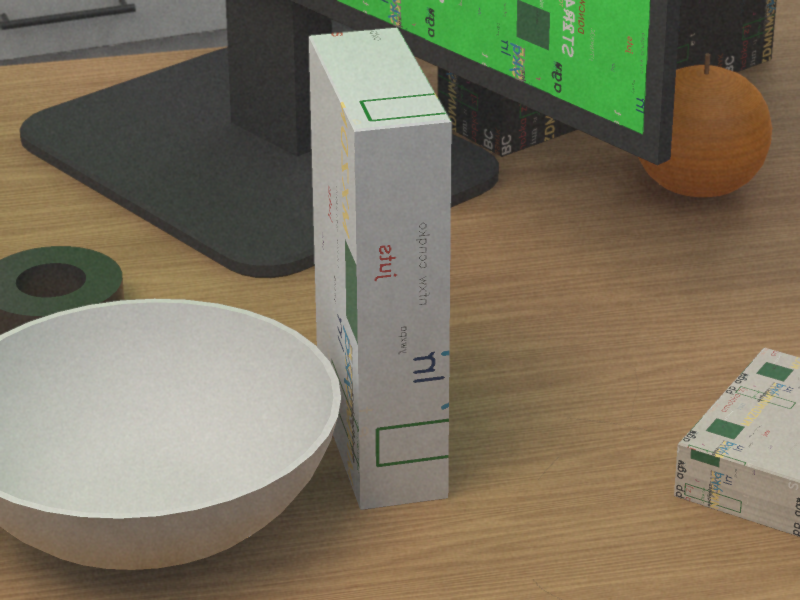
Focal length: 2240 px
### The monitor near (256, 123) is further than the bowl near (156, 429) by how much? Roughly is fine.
About 0.24 meters.

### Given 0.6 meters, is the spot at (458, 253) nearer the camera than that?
No.

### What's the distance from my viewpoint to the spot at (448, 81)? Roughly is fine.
About 1.19 meters.

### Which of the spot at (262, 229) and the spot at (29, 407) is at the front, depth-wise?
The spot at (29, 407).

